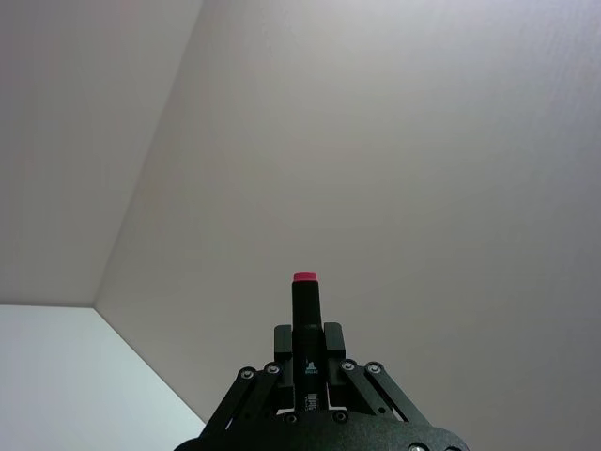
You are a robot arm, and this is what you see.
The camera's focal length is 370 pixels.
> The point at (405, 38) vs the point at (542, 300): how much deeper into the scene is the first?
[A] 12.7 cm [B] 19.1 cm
A
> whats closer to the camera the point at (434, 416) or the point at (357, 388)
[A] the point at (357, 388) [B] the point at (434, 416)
A
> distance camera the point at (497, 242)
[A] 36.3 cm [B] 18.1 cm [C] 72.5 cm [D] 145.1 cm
A
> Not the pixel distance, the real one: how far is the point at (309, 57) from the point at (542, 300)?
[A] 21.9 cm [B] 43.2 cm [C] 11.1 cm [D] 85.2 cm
B
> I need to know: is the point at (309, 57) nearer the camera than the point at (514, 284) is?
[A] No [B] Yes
A
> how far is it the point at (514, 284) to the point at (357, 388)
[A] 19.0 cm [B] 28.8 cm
B
